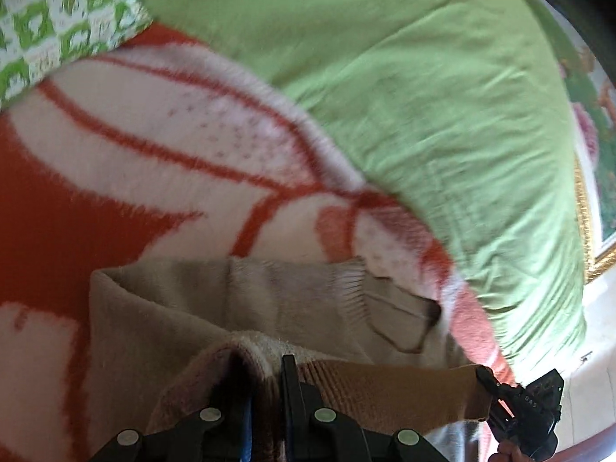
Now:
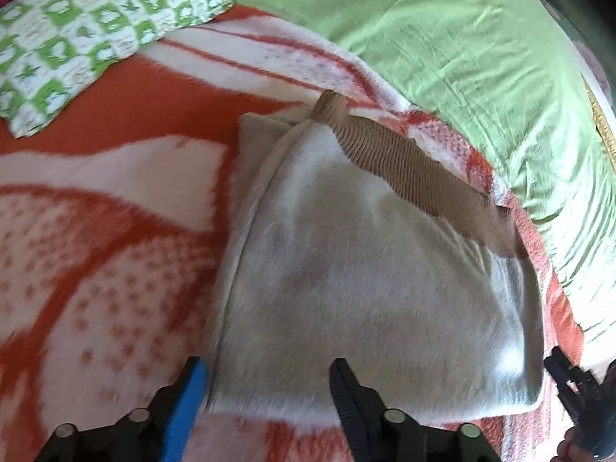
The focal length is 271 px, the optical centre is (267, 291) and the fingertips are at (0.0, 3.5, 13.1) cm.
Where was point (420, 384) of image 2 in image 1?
out of view
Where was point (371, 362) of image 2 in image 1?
out of view
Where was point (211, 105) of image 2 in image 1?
[63, 229]
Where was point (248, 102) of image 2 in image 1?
[117, 220]
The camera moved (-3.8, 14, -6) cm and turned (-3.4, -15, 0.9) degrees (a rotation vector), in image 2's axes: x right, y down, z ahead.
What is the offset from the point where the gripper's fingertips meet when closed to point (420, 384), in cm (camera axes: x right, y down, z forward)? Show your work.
Match in image 1: out of view, so can't triangulate
Depth by eye ≈ 15.0 cm
Right of the camera ≈ 10.0 cm
Down from the camera ≈ 6.2 cm
Offset = (right, down, depth) − fingertips = (10.0, 6.2, 15.0) − (0.0, 3.5, 13.1) = (10.0, 2.7, 1.9) cm
Would the fingertips close on that exact spot? no
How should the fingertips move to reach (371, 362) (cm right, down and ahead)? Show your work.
Match in image 1: out of view, so can't triangulate
Depth by eye ≈ 14.9 cm
Right of the camera ≈ 6.2 cm
Down from the camera ≈ 4.2 cm
Offset = (right, down, depth) − fingertips = (6.2, 4.2, 14.9) − (0.0, 3.5, 13.1) = (6.2, 0.7, 1.8) cm
Would the fingertips close on that exact spot? no
